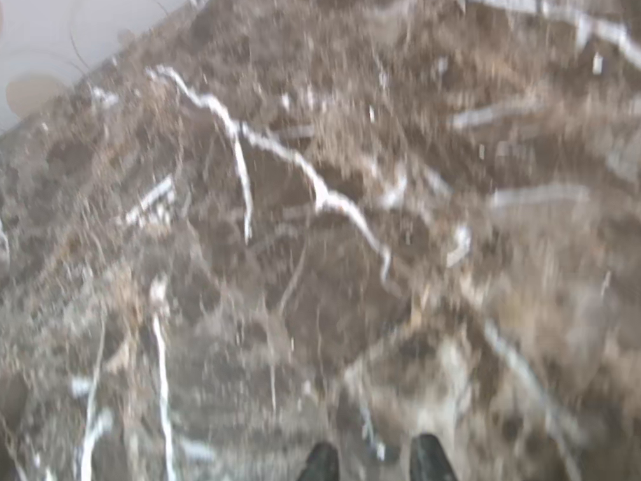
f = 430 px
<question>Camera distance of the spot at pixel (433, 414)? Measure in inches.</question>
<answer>Its depth is about 6.2 inches.</answer>
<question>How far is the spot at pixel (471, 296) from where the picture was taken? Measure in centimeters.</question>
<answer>About 17.1 centimeters.</answer>
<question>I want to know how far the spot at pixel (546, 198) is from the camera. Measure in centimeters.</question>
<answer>17.6 centimeters from the camera.</answer>
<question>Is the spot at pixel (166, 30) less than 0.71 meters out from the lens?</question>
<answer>yes</answer>
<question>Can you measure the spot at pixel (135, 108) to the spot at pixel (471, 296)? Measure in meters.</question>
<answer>Roughly 0.316 meters.</answer>
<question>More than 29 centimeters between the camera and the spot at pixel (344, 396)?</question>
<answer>no</answer>
